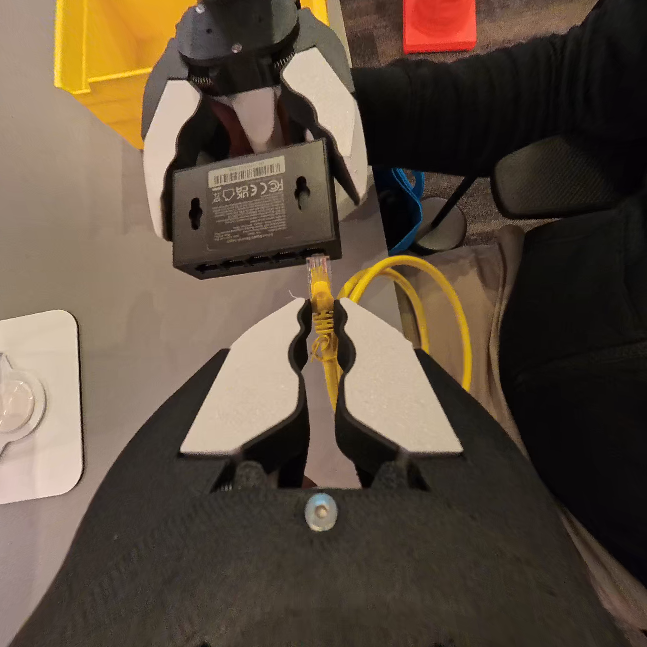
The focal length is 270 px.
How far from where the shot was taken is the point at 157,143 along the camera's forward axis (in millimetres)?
146

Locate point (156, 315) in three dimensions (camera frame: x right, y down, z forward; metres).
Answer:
(-0.215, -0.010, 0.348)

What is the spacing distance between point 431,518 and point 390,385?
0.116 feet

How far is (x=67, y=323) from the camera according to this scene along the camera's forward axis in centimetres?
35.2

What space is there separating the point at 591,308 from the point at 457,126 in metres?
0.203

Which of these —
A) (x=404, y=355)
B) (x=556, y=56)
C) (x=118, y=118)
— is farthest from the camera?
(x=118, y=118)

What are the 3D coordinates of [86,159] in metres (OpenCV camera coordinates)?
(-0.340, -0.234, 0.388)

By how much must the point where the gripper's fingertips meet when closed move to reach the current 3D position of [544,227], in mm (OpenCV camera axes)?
(223, -86, 131)

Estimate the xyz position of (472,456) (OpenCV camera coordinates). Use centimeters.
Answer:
(3.4, 3.0, 6.2)

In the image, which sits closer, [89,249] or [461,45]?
[89,249]

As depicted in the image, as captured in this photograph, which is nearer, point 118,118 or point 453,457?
point 453,457

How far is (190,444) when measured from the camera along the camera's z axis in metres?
0.064

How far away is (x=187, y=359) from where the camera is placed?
33.7 cm

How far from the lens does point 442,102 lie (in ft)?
0.823

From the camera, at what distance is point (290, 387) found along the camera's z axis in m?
0.079

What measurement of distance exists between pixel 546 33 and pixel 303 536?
190.0 centimetres

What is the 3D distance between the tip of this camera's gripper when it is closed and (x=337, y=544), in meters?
0.108

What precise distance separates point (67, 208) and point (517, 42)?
5.663 feet

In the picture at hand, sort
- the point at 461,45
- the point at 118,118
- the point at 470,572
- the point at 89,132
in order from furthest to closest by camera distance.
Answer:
the point at 461,45 → the point at 89,132 → the point at 118,118 → the point at 470,572

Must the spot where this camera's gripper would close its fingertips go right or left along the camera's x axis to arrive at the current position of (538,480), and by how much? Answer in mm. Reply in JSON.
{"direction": "right", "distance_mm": 45}

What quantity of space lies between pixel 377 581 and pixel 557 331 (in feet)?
0.900

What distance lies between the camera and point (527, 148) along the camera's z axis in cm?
27.4

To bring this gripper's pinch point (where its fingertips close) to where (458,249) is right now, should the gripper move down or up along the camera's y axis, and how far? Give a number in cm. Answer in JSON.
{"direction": "up", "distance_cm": 9.9}

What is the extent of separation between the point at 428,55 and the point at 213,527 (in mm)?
1695

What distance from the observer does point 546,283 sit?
254 millimetres

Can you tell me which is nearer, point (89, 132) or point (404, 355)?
point (404, 355)

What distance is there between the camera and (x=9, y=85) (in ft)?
1.368
